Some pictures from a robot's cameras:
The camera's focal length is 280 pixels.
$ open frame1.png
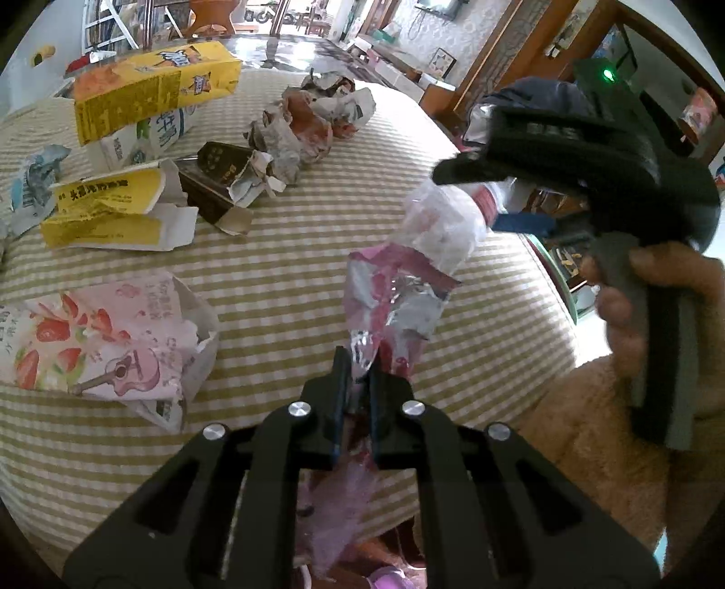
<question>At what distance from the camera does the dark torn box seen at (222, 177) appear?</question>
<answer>approximately 15.6 cm</answer>
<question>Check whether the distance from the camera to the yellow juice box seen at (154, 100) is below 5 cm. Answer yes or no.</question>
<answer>no</answer>
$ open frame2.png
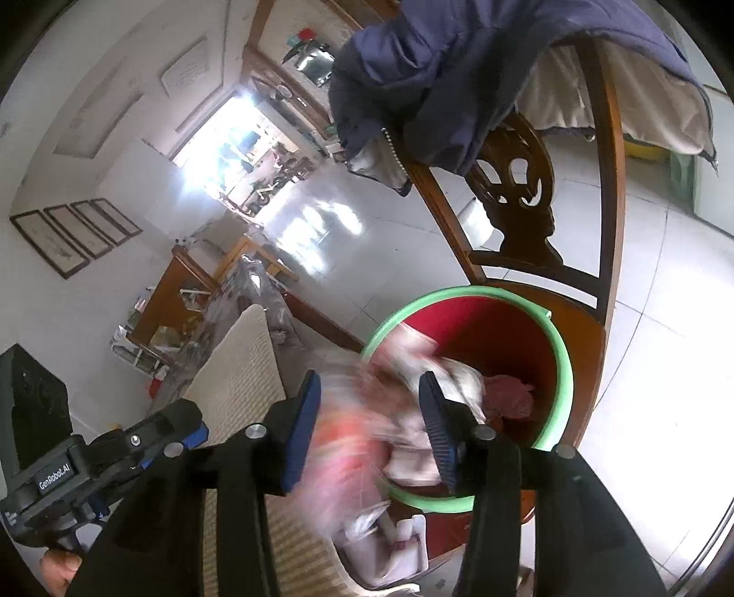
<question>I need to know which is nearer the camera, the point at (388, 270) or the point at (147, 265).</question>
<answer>the point at (388, 270)</answer>
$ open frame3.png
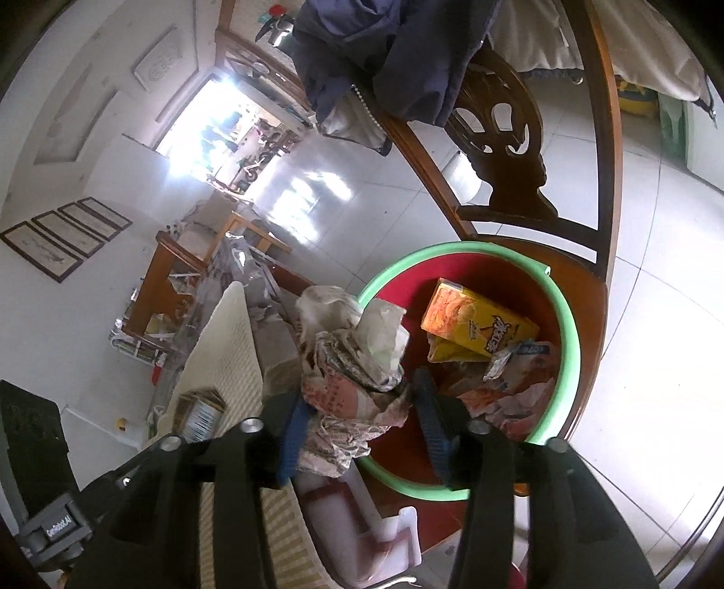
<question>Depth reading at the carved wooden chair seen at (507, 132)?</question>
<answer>approximately 29.7 cm</answer>
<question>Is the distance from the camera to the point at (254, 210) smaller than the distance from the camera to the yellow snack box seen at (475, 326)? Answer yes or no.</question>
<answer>no</answer>
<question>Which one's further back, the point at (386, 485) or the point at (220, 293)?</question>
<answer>the point at (220, 293)</answer>
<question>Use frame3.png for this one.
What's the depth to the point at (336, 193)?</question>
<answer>approximately 216.4 cm</answer>
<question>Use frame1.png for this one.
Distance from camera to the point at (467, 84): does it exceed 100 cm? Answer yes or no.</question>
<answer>yes</answer>
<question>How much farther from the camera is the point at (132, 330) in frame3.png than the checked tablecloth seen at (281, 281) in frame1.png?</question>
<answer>60.7 cm</answer>
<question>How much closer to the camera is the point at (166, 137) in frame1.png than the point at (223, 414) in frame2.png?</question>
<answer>19.8 cm</answer>
